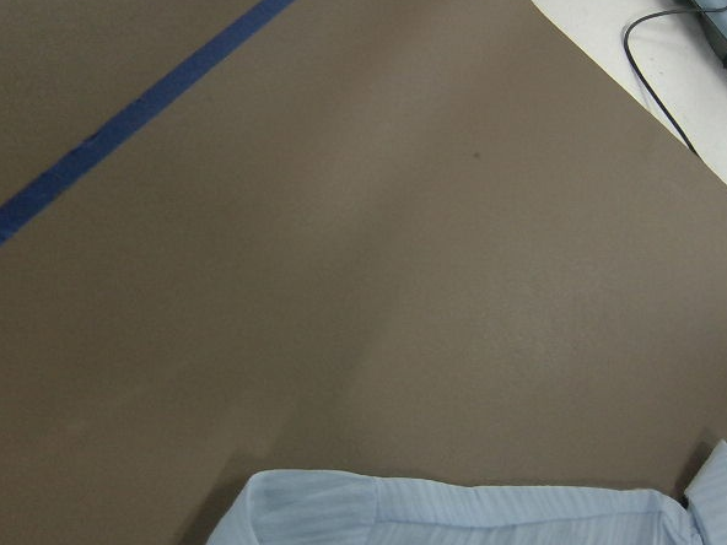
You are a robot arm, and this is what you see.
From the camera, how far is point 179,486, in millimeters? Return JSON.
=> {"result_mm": 194}
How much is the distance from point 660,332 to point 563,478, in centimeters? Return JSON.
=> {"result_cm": 10.1}
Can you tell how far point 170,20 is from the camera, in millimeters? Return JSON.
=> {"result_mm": 249}
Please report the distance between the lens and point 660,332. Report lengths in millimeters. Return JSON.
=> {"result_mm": 295}
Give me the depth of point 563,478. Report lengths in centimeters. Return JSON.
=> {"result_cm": 24.8}
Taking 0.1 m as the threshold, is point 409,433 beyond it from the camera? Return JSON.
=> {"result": true}
